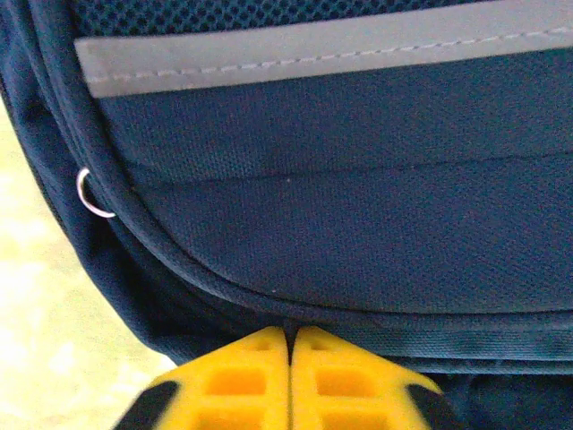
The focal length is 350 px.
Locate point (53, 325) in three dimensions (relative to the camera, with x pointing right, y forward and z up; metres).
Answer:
(-0.101, 0.151, -0.048)

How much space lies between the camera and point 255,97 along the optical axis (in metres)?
0.07

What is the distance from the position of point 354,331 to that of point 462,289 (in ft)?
0.10

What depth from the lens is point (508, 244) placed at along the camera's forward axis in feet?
0.25

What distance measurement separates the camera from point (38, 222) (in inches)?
5.73

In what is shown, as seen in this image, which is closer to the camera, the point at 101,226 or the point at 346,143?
the point at 346,143

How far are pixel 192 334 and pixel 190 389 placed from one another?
0.05 meters

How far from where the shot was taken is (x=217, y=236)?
8.0cm

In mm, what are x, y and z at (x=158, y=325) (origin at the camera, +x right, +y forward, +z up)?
(-40, 108, -34)

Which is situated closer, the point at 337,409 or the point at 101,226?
the point at 337,409

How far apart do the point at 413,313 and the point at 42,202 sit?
5.81 inches

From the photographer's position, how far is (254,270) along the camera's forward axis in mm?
80

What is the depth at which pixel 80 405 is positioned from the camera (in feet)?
0.52

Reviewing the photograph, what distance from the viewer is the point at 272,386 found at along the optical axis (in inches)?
2.49

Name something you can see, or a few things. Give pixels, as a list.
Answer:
- small metal ring (93, 195)

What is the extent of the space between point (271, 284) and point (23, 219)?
0.409 ft

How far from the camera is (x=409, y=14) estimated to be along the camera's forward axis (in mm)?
62

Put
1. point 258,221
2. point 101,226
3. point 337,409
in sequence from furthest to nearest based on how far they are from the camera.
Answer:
point 101,226, point 258,221, point 337,409
